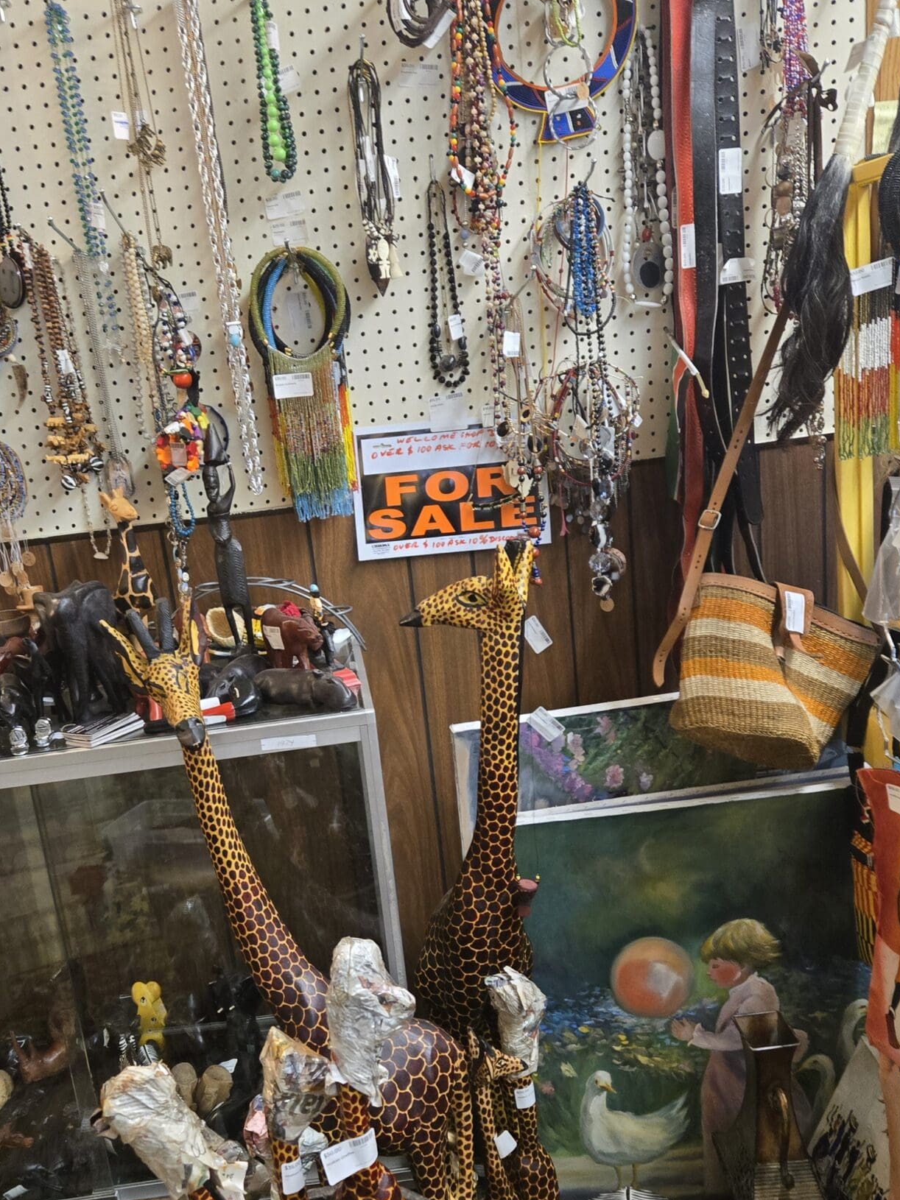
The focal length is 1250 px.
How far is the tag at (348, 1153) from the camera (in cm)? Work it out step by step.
Endpoints: (323, 1169), (377, 1145)
Real size ≈ 5.6 cm
Size in pixels = √((377 - 323)² + (1169 - 1145)²) = 59 px
Distance = focal length · real size / size in pixels = 1250 · 5.6 / 59 = 118.6 cm
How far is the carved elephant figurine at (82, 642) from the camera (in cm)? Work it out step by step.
Endpoints: (77, 581), (115, 712)
Real size ≈ 18.7 cm
Size in pixels = √((115 - 77)² + (712 - 581)²) = 136 px
Distance = focal length · real size / size in pixels = 1250 · 18.7 / 136 = 171.9 cm
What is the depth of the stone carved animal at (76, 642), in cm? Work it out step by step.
Endpoints: (77, 581), (114, 712)
Real size ≈ 18.7 cm
Size in pixels = √((114 - 77)² + (712 - 581)²) = 136 px
Distance = focal length · real size / size in pixels = 1250 · 18.7 / 136 = 171.9 cm
